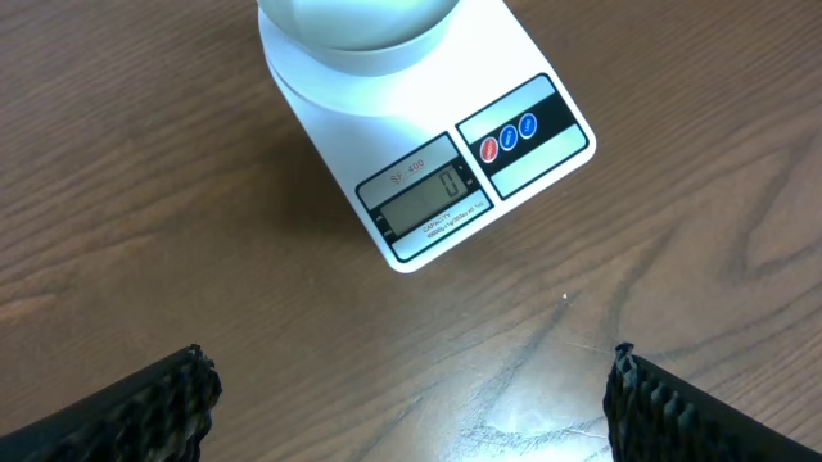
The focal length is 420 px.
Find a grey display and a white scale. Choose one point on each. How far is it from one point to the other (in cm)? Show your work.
Grey display: pixel (441, 188), depth ≈ 25.5 cm
White scale: pixel (446, 136), depth ≈ 25.6 cm
Offset in the image plane ≈ 3.2 cm
Depth offset = 25.6 − 25.5 = 0.1 cm
Straight-line distance = √(offset in the image plane² + depth offset²) = √(3.2² + 0.1²) = 3.2 cm
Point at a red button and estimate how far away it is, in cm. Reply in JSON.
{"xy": [489, 149], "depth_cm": 25.7}
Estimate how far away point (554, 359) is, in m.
0.256
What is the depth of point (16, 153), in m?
0.284
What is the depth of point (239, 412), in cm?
25.6
